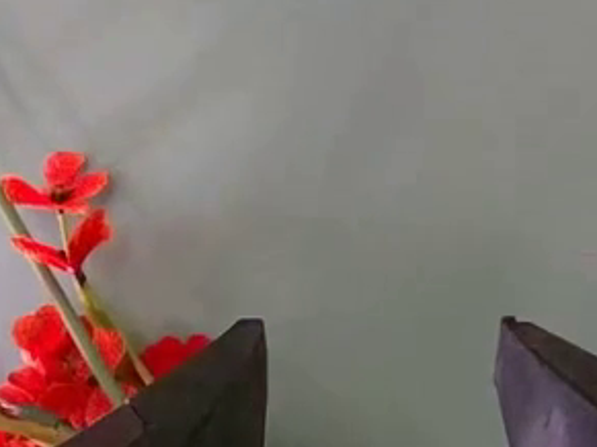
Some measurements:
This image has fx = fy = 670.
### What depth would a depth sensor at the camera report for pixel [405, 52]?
Around 195 mm.

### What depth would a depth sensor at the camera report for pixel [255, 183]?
Around 210 mm.

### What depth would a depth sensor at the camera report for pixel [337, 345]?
Around 198 mm.

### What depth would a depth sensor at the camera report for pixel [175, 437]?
Around 66 mm.

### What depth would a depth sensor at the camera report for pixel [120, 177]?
Around 228 mm.

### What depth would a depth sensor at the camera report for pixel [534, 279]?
Around 178 mm.

